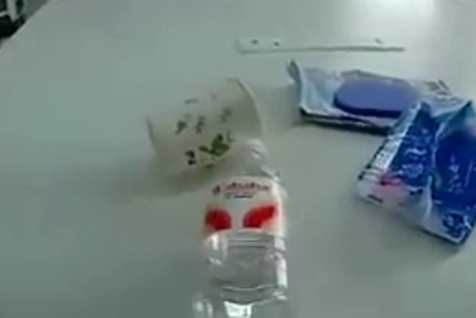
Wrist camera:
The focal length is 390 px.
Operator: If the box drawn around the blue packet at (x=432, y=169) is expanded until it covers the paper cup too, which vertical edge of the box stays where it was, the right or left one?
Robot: Right
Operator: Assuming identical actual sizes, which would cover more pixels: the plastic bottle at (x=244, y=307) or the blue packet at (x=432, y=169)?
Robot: The plastic bottle
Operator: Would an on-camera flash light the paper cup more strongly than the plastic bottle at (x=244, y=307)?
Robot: No
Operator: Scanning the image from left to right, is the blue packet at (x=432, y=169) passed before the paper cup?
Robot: No
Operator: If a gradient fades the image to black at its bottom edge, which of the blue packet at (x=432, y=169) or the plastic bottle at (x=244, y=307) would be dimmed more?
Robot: The plastic bottle
